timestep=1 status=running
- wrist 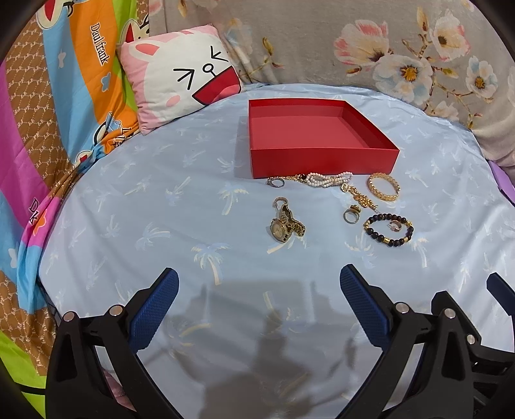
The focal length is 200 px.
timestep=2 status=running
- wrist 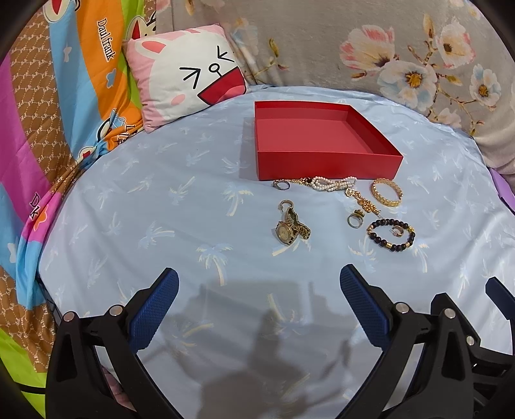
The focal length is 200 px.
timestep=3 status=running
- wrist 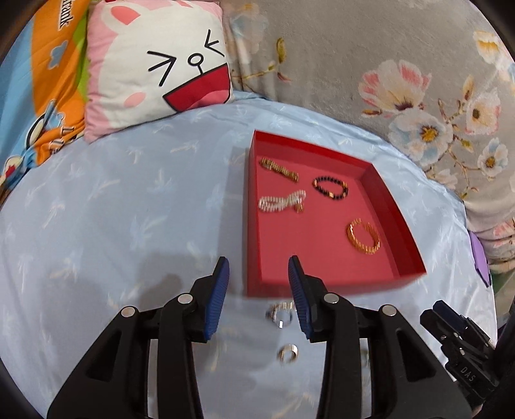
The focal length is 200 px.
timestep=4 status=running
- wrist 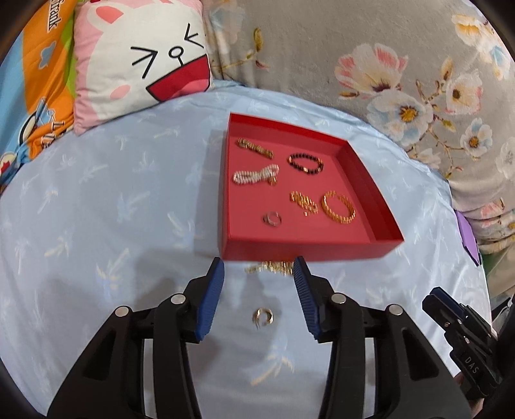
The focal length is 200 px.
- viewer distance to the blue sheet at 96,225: 17.3 cm
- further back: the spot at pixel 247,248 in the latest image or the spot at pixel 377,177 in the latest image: the spot at pixel 377,177 in the latest image
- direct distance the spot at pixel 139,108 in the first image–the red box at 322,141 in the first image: 49.0 cm
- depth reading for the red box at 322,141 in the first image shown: 35.4 cm
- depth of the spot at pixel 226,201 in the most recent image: 19.1 cm
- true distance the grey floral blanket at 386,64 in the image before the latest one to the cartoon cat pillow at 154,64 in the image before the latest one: 51.1 cm
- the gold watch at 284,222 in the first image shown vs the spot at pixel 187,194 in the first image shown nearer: the gold watch at 284,222 in the first image shown
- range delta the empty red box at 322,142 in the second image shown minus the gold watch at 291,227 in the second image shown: 13.7 cm
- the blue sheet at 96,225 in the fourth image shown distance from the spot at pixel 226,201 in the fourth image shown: 15.8 cm
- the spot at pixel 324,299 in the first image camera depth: 16.9 cm
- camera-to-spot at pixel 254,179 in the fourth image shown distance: 27.3 cm
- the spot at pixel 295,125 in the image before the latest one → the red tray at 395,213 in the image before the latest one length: 28.3 cm
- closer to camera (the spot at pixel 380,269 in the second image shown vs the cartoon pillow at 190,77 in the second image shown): the spot at pixel 380,269 in the second image shown
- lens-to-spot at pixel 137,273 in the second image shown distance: 19.3 cm
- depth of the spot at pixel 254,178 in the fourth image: 27.1 cm
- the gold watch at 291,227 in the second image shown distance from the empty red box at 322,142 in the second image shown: 22.5 cm
